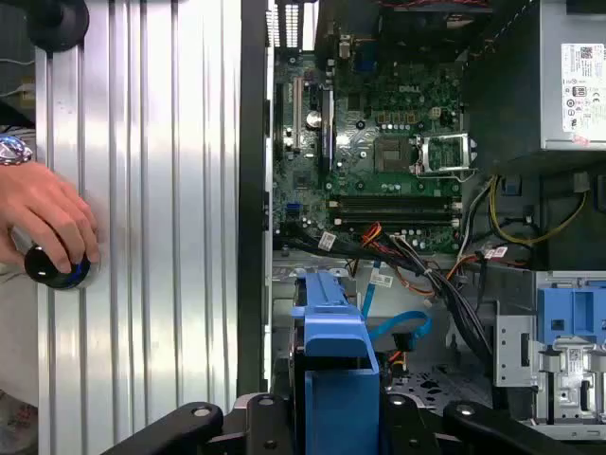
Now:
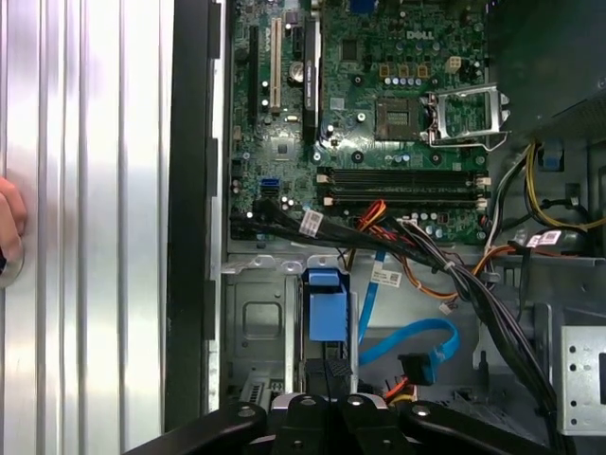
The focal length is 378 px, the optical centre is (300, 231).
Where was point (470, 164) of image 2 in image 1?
[447, 190]
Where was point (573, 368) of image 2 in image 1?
[503, 343]
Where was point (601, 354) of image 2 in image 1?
[522, 334]
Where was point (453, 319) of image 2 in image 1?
[431, 311]
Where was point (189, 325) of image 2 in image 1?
[253, 315]
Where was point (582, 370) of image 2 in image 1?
[509, 344]
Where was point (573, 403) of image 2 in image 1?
[503, 366]
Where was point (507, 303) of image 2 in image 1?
[470, 299]
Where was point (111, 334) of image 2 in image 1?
[168, 322]
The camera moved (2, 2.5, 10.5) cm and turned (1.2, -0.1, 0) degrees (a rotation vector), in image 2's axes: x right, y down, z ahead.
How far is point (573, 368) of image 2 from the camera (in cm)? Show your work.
Same point in image 1: (503, 343)
Lens distortion: small
With the camera's turn undone = (503, 343) rotated by (-1.2, 0.1, 0) degrees = (505, 352)
Shift in x = 505 − 573 = -68 px
Pixels from centre = 505 − 300 = 205 px
Depth = (focal length × move right − pixels from centre × move ahead) / shift = (378 × 2 − 205 × 10.5) / (-68) = (756 − 2152.5) / (-68) = -1396.5 / (-68) = 20.5 cm
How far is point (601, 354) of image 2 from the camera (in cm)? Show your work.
Same point in image 1: (522, 334)
Lens distortion: small
With the camera's turn undone = (522, 334) rotated by (-1.2, 0.1, 0) degrees = (524, 343)
Shift in x = 524 − 601 = -77 px
Pixels from centre = 524 − 300 = 224 px
Depth = (focal length × move right − pixels from centre × move ahead) / shift = (378 × 2 − 224 × 10.5) / (-77) = (756 − 2352) / (-77) = -1596 / (-77) = 20.7 cm
